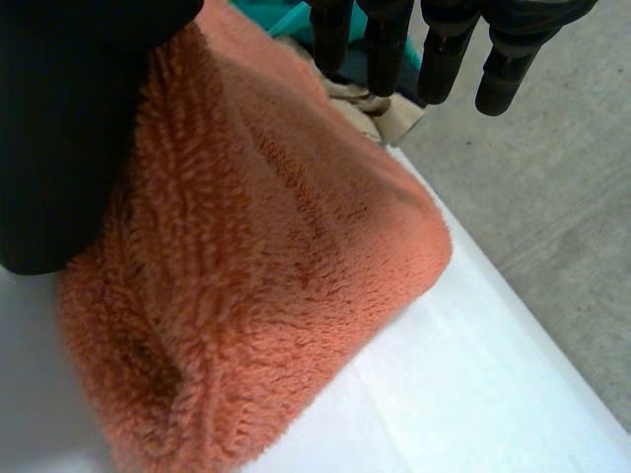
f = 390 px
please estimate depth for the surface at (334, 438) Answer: Close to 5.2 in.
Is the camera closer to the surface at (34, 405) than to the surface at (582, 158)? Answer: Yes.
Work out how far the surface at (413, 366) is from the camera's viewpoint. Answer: Approximately 7.8 in.
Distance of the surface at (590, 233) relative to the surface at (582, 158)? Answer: Straight line: 4.5 in.
